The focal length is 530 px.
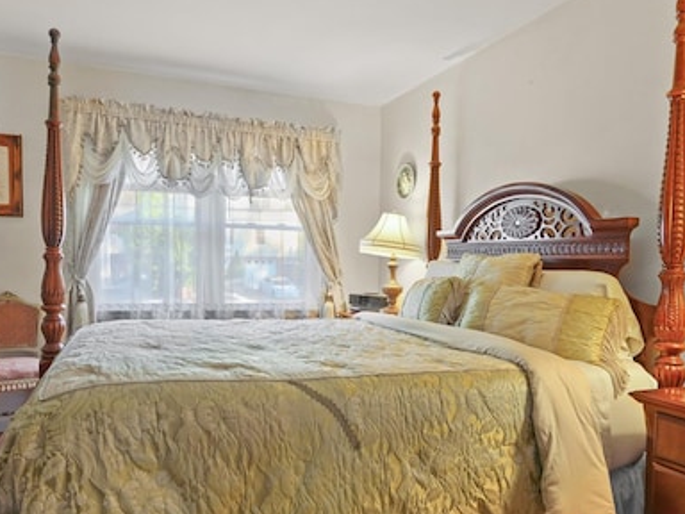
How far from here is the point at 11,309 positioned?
3.61 meters

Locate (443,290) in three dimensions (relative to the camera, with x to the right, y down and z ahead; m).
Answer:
(0.52, 0.17, 2.75)

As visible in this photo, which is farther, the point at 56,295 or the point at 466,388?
the point at 56,295

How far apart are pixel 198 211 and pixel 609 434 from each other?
333 centimetres

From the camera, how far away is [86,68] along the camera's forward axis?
388cm

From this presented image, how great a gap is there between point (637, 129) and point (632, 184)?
25 centimetres

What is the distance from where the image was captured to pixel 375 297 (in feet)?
14.1

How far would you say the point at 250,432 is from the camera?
57.5 inches

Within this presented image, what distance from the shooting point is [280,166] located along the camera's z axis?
4.45 m

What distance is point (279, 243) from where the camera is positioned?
455 cm

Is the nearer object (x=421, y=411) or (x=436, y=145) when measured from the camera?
(x=421, y=411)

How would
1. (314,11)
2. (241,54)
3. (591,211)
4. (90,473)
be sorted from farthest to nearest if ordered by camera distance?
(241,54) > (314,11) > (591,211) > (90,473)

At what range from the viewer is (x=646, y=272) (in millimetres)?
2394

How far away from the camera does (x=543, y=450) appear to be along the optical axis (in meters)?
1.72

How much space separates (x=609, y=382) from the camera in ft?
6.34

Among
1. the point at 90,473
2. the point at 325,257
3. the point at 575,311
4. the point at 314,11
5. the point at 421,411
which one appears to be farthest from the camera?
the point at 325,257

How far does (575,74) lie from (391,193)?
2081mm

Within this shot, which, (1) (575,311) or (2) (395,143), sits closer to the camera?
(1) (575,311)

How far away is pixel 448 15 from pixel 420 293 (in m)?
1.62

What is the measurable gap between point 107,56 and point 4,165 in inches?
41.7

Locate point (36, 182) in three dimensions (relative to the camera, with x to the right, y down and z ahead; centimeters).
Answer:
(-220, -53, 374)

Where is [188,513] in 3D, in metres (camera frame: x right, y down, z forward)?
(-0.41, 0.67, 1.38)

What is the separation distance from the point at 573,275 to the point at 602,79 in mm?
1024
